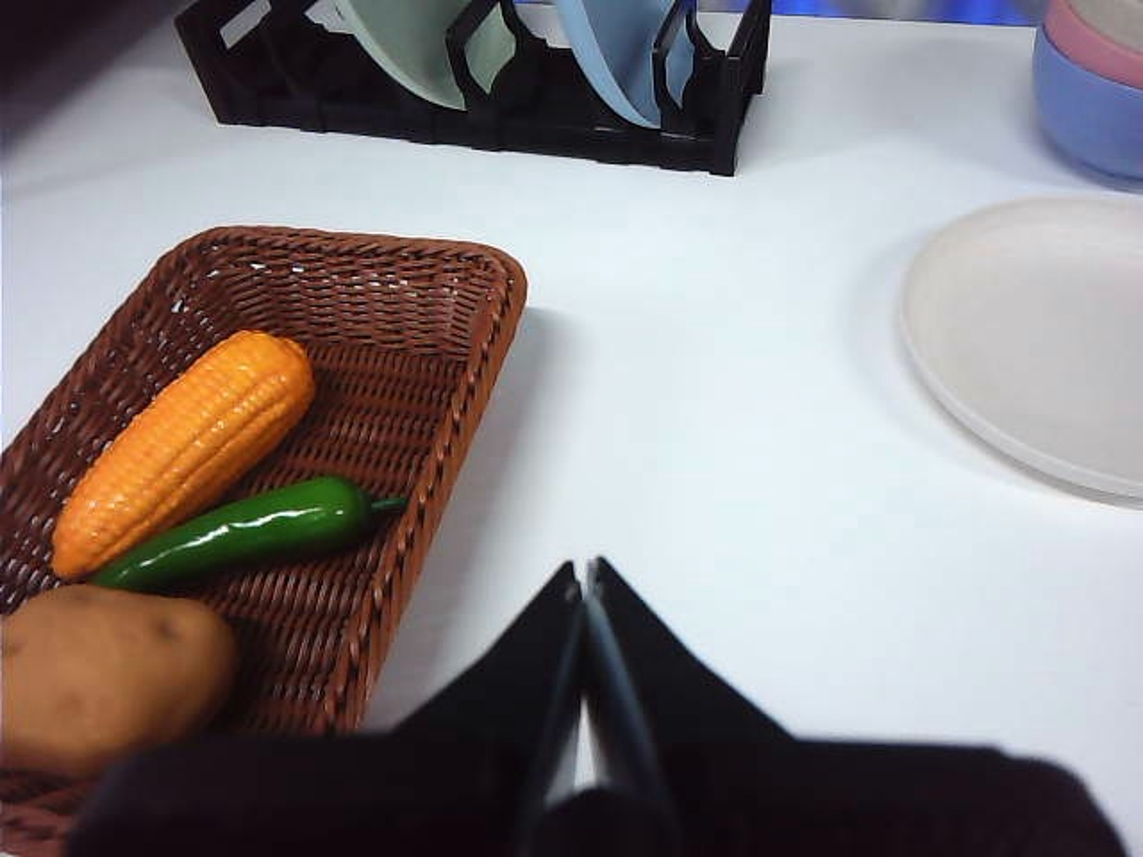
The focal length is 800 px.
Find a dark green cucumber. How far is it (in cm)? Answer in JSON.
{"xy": [241, 529], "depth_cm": 33.1}
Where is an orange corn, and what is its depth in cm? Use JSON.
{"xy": [184, 449], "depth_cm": 34.5}
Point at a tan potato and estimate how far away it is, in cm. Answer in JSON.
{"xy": [99, 670], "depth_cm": 26.4}
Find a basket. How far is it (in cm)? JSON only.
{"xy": [420, 288], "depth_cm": 41.5}
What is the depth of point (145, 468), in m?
0.338
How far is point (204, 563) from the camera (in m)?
0.330
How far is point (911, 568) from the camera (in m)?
0.345
